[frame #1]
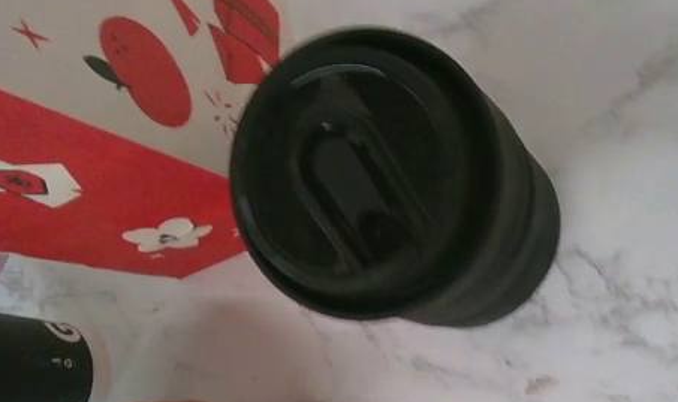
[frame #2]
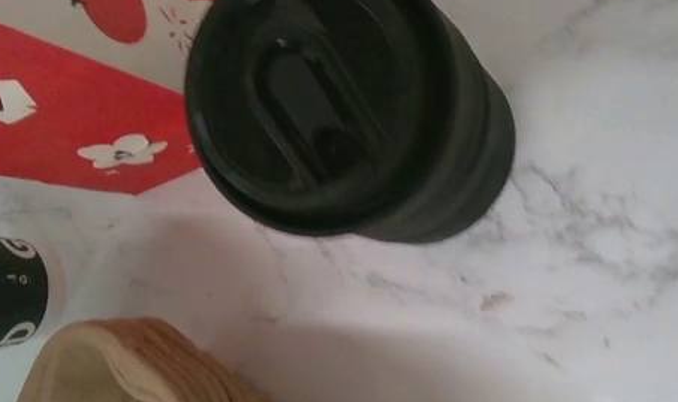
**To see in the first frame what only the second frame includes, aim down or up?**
down

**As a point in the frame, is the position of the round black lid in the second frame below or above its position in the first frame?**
above

